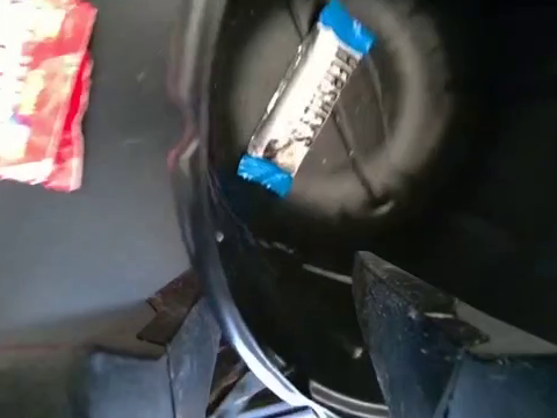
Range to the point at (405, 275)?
88mm
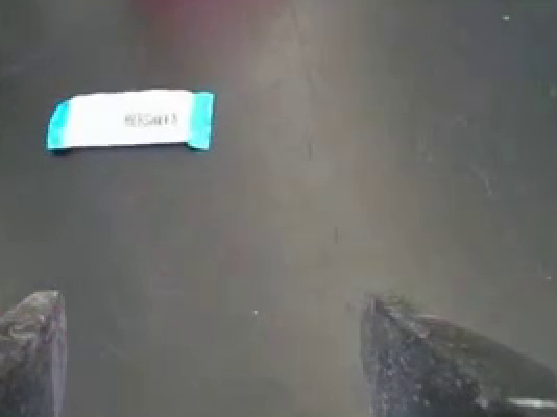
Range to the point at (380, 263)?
343mm
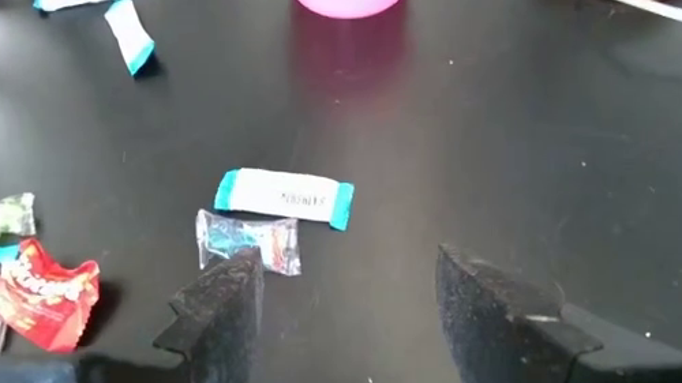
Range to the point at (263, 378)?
258mm
